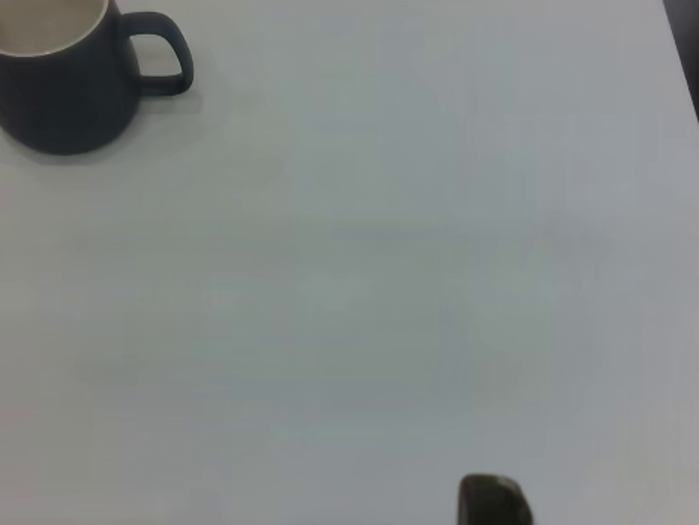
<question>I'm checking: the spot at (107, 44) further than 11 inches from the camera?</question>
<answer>yes</answer>
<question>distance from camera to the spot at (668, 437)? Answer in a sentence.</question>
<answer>The depth is 19.7 inches.</answer>
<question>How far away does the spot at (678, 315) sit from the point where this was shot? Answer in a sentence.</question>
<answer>The spot at (678, 315) sits about 21.2 inches away.</answer>
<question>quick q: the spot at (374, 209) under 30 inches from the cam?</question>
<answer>yes</answer>
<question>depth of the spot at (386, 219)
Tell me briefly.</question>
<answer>Approximately 22.2 inches.</answer>
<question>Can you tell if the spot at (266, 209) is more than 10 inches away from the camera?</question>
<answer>yes</answer>
